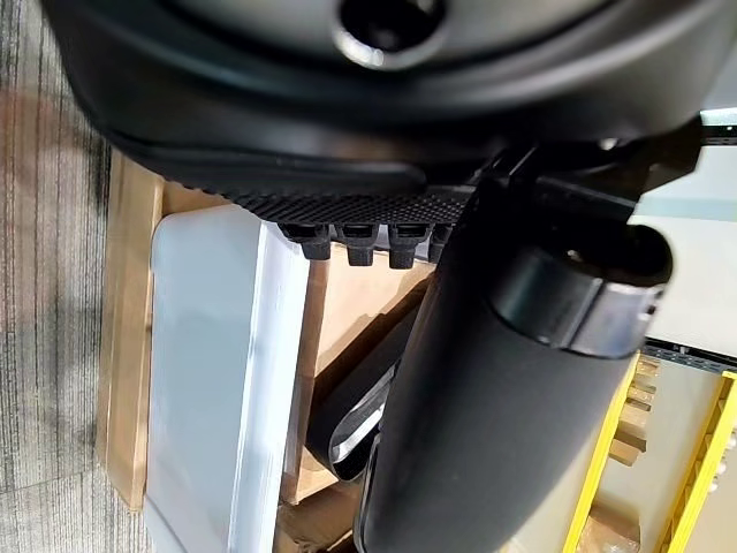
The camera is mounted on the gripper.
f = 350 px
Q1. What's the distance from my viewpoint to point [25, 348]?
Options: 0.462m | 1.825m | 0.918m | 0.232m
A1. 0.462m

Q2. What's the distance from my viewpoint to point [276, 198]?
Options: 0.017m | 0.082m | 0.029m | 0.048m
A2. 0.082m

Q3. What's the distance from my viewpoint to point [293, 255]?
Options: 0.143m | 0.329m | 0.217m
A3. 0.217m

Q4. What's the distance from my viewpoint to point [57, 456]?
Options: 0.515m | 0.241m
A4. 0.515m

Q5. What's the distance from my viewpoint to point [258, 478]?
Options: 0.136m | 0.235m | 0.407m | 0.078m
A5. 0.235m

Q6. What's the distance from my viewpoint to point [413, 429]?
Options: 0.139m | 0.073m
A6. 0.073m

